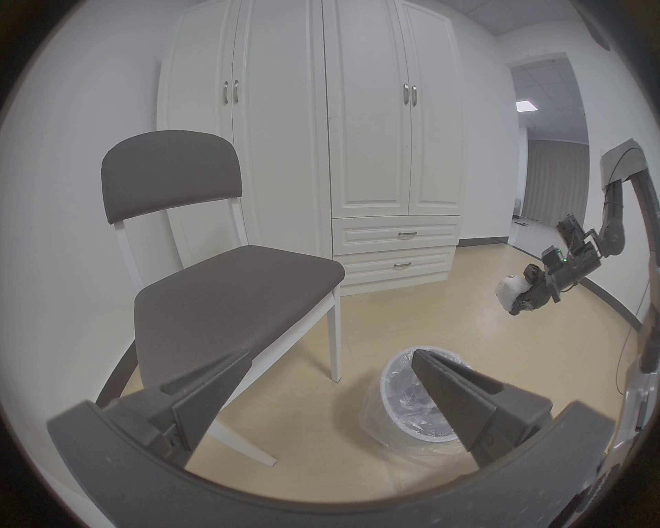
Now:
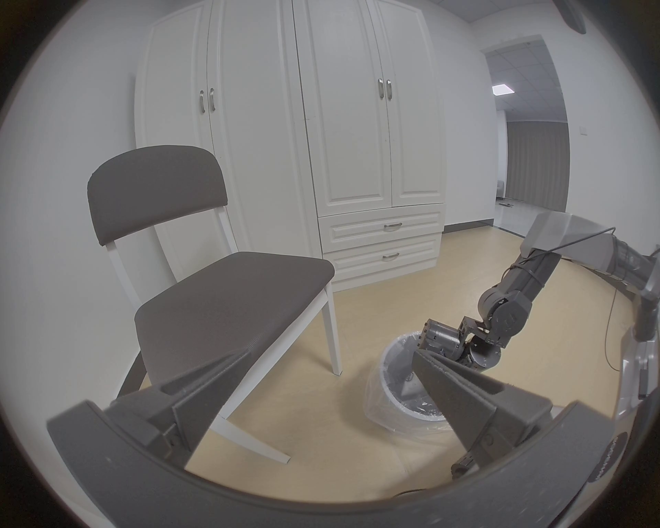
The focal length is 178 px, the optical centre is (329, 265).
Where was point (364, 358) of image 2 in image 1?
[365, 367]
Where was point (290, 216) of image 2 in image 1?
[304, 214]
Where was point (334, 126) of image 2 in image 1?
[357, 128]
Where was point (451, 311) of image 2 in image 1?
[457, 327]
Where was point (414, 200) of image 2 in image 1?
[431, 210]
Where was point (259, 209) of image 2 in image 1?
[273, 205]
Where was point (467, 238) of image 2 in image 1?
[481, 254]
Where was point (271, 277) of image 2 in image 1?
[278, 273]
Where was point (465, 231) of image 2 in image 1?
[478, 247]
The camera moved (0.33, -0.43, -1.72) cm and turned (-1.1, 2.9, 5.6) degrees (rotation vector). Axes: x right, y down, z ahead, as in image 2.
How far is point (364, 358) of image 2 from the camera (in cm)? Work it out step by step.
In image 1: (365, 367)
Lens distortion: too large to triangulate
Depth ≈ 62.4 cm
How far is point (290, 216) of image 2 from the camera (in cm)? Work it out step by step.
In image 1: (304, 214)
Lens distortion: small
Without the rotation = (304, 214) rotated by (1.1, -2.9, -5.6) degrees = (289, 213)
Shift in y = 213 - 216 = -3 px, too small to triangulate
Depth ≈ 78.7 cm
